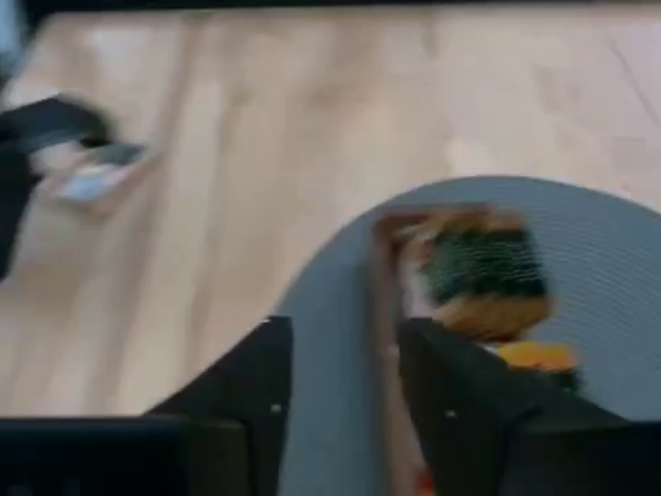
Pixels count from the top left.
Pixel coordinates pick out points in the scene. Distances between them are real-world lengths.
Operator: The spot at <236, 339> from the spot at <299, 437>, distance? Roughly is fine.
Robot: Straight line: 7 centimetres.
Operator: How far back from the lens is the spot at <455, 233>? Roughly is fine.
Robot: Depth: 25 centimetres.
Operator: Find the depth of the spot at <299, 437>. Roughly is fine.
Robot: Estimated at 26 centimetres.
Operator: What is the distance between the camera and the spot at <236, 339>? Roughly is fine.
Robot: Around 29 centimetres.
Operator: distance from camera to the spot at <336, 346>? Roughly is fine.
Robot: Depth: 29 centimetres.
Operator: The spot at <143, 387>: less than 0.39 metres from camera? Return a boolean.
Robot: True
